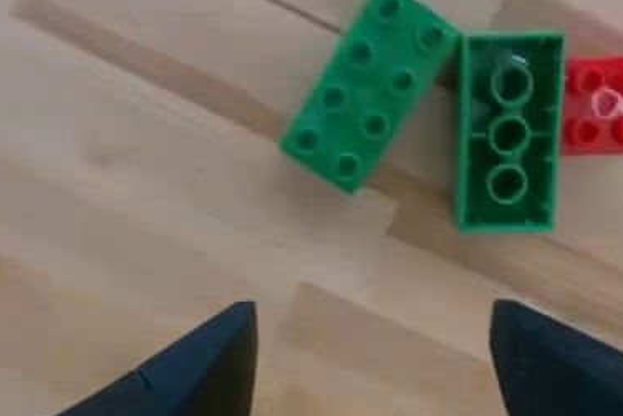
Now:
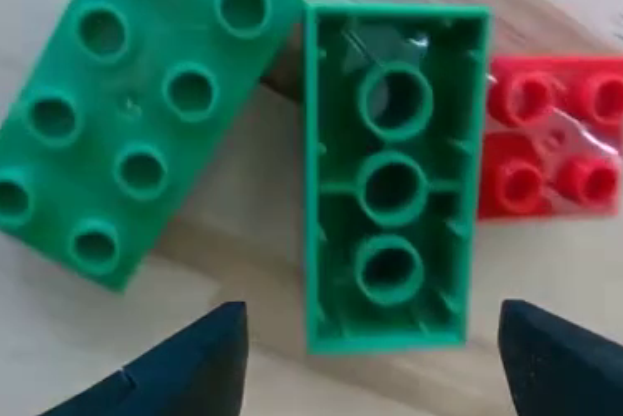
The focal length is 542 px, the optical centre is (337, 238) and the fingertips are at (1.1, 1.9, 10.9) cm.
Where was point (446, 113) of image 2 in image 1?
[541, 91]
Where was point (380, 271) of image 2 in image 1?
[502, 184]
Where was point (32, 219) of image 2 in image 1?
[318, 151]
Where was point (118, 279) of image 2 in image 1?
[354, 186]
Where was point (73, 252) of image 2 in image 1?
[336, 169]
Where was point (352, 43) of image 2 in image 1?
[487, 54]
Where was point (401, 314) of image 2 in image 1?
[514, 211]
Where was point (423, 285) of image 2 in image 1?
[527, 194]
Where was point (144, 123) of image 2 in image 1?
[377, 100]
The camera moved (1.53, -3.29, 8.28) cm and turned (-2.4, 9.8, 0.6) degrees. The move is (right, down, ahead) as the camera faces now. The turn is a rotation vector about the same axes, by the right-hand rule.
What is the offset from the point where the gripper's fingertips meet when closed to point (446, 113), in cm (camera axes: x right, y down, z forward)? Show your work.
Same point in image 1: (541, 91)
Lens distortion: small
Corrected for the turn = (541, 91) rotated by (2.4, -9.8, -0.6) degrees = (441, 72)
Disparity in y = 72 − 113 = -41 px
Pixels from centre = 72 − 238 = -166 px
Depth = (focal length × move down − pixels from centre × move ahead) ÷ disparity = (542 × (-3.29) − (-166) × 8.28) ÷ (-41) = (-1783.18 − (-1374.48)) ÷ (-41) = -408.7 ÷ (-41) = 10.0 cm
Right of the camera = (x − centre x) × depth ÷ focal length = (446 − 337) × 10.0 ÷ 542 = 2.0 cm
Down from the camera = (y − centre y) × depth ÷ focal length = (113 − 238) × 10.0 ÷ 542 = -2.3 cm
Offset = (right, down, depth) − fingertips = (2.0, -2.3, 10.0) − (1.1, 1.9, 10.9) = (0.9, -4.2, -0.9) cm
Would closing now pinch that exact spot? no
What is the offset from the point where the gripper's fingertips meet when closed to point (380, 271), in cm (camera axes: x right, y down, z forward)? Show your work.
Same point in image 1: (502, 184)
Lens distortion: small
Corrected for the turn = (502, 184) rotated by (2.4, -9.8, -0.6) degrees = (405, 162)
Disparity in y = 162 − 271 = -109 px
Pixels from centre = 162 − 238 = -76 px
Depth = (focal length × move down − pixels from centre × move ahead) ÷ disparity = (542 × (-3.29) − (-76) × 8.28) ÷ (-109) = (-1783.18 − (-629.28)) ÷ (-109) = -1153.9 ÷ (-109) = 10.6 cm
Right of the camera = (x − centre x) × depth ÷ focal length = (380 − 337) × 10.6 ÷ 542 = 0.8 cm
Down from the camera = (y − centre y) × depth ÷ focal length = (271 − 238) × 10.6 ÷ 542 = 0.6 cm
Offset = (right, down, depth) − fingertips = (0.8, 0.6, 10.6) − (1.1, 1.9, 10.9) = (-0.3, -1.3, -0.3) cm
Would closing now pinch that exact spot? maybe
